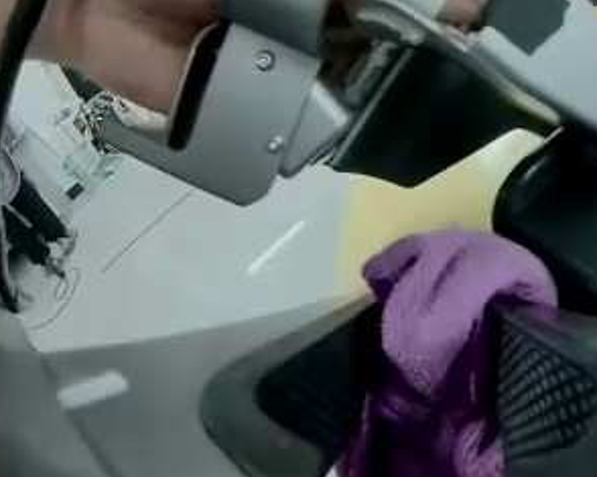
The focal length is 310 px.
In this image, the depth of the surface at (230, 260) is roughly 1.48 meters.
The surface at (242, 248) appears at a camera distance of 1.48 meters.
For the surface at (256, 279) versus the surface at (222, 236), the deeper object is the surface at (222, 236).
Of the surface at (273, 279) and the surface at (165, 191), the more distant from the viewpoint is the surface at (165, 191).
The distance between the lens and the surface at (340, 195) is 1.37 meters.
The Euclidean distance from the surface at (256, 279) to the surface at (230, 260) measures 0.19 meters.
